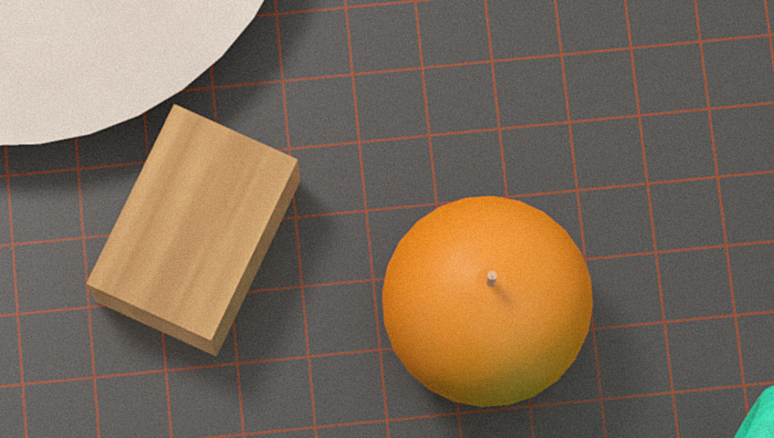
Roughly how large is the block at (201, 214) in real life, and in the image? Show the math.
Actual size ≈ 6.2 cm
Endpoints: (148, 325), (240, 134)
Size in pixels = √((240 − 148)² + (325 − 134)²) = 212 px
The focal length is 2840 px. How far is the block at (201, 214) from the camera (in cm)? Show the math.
Distance = focal length × actual size / size in pixels = 2840 × 6.2 / 212 = 83.1 cm
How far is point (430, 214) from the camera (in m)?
0.807
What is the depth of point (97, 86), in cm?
83.8
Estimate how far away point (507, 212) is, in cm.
79.7
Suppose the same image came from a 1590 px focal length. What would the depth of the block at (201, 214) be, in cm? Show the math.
Distance = focal length × actual size / size in pixels = 1590 × 6.2 / 212 = 46.5 cm
